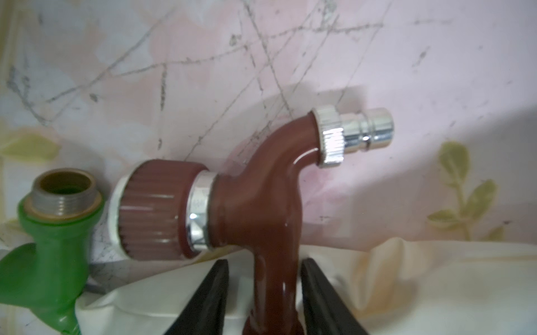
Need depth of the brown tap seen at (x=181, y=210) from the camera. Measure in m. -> 0.070
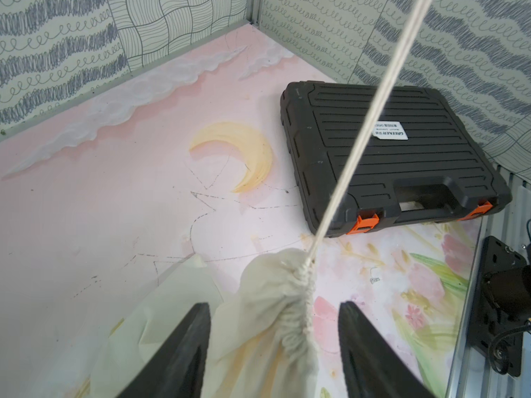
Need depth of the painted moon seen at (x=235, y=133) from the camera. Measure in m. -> 0.461
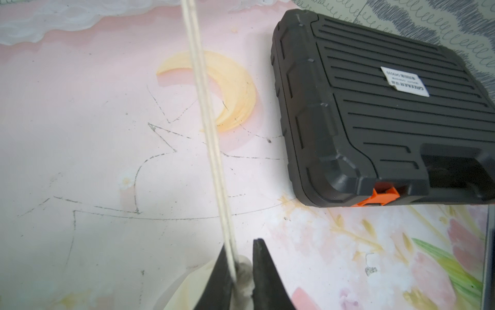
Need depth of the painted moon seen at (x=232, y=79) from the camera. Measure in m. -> 0.282
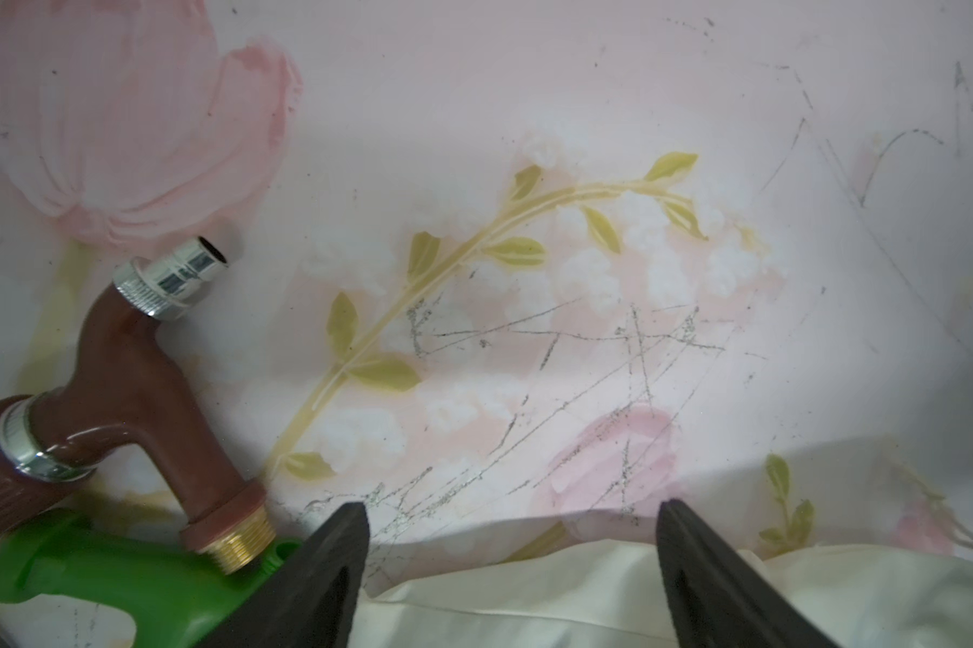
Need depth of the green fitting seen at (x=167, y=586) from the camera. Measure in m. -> 0.131
